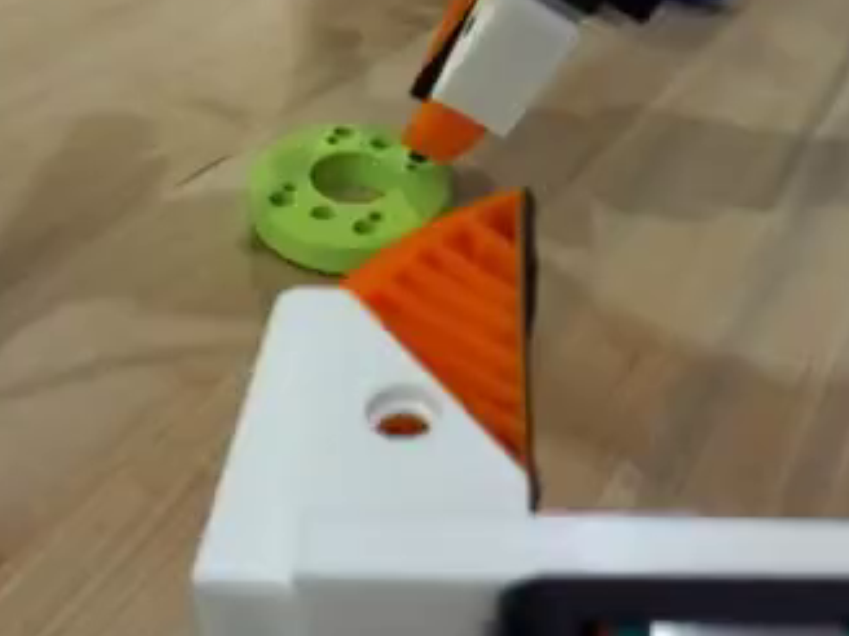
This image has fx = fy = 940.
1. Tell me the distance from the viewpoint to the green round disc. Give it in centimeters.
roughly 43 centimetres
